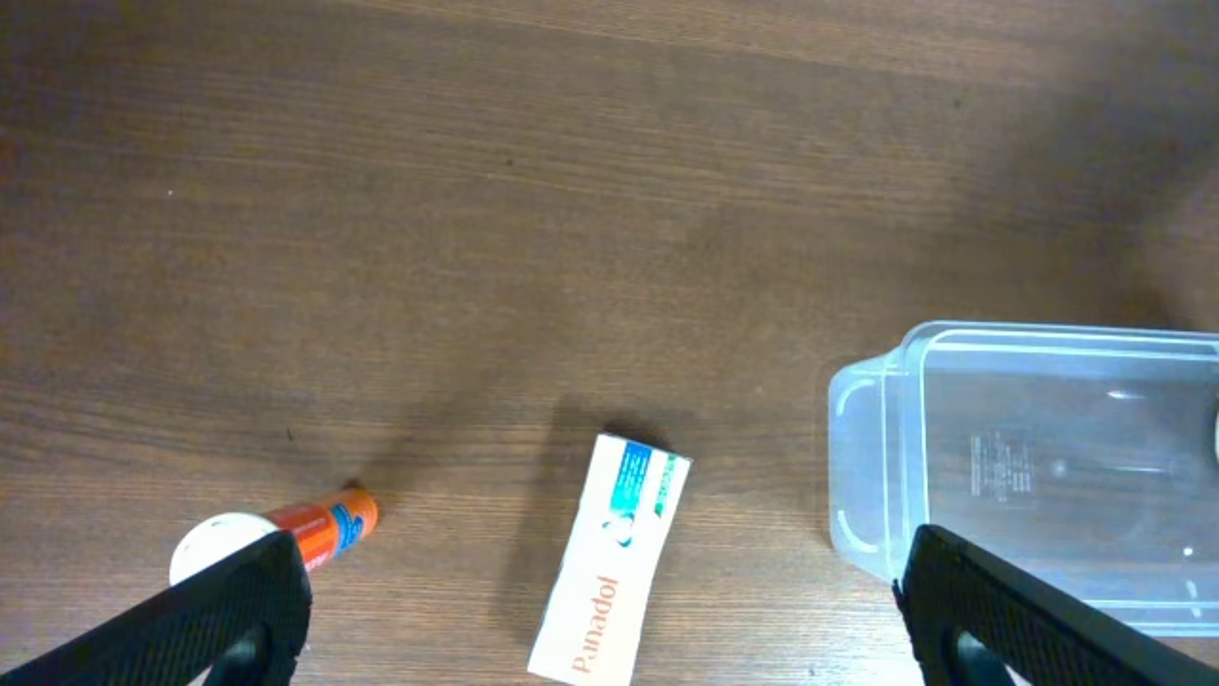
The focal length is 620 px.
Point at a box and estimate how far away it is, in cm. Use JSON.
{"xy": [585, 645], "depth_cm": 30.0}
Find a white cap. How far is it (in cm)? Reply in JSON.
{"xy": [231, 530], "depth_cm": 19.2}
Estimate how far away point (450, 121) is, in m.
0.366
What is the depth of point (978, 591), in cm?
7.7
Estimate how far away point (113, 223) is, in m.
0.333
